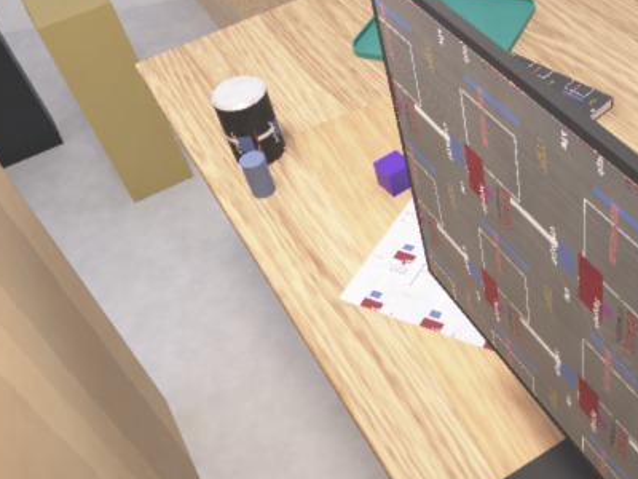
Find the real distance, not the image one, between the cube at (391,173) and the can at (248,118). 20.9 centimeters
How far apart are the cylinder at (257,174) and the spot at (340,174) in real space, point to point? I'd say 11.2 centimeters.
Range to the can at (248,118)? Approximately 110.2 centimeters.
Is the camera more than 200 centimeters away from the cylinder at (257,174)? no
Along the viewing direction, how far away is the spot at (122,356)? Its depth is about 164.0 centimeters.
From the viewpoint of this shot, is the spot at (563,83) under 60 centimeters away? no
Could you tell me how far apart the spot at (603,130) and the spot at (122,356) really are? approx 140.2 centimeters
